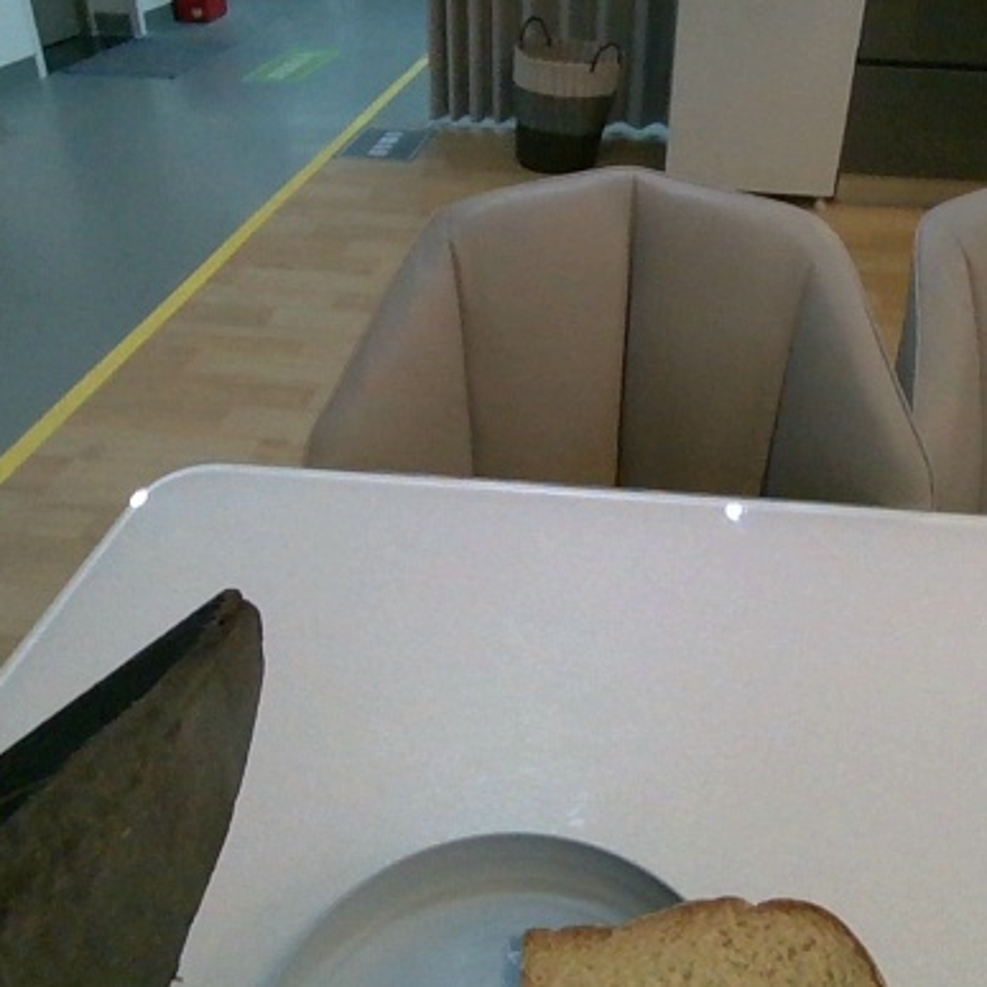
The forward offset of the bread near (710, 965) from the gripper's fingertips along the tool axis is 15cm.
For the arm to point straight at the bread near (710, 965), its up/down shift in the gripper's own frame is 30cm down.
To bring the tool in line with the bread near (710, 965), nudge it right.
